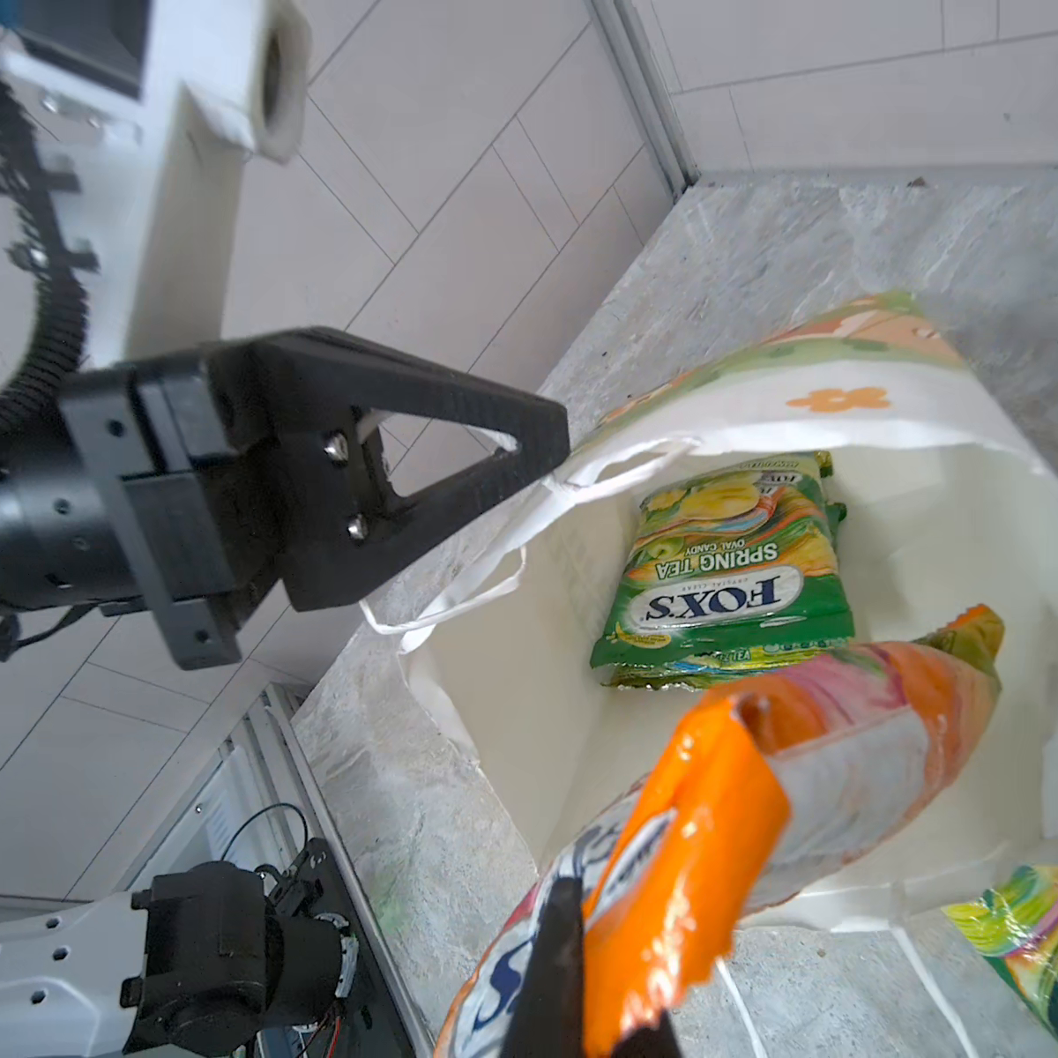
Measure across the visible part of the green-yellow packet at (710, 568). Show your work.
Physical size ≈ 12.6 cm
Edges: (622, 576), (838, 558)
Size in pixels = sqrt((838 - 622)^2 + (576 - 558)^2) = 217 px
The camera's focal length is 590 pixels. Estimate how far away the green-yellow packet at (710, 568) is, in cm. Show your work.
Depth = focal length * physical size / size in pixels = 590 * 12.6 / 217 = 34.3 cm
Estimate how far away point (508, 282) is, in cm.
66.5
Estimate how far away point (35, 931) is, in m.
0.321
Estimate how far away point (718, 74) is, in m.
0.560
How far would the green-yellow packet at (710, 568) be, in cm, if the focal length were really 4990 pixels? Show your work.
Depth = focal length * physical size / size in pixels = 4990 * 12.6 / 217 = 289.7 cm
